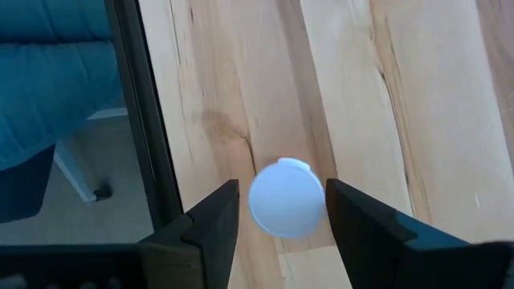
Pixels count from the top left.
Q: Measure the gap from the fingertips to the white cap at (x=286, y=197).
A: roughly 0.4 centimetres
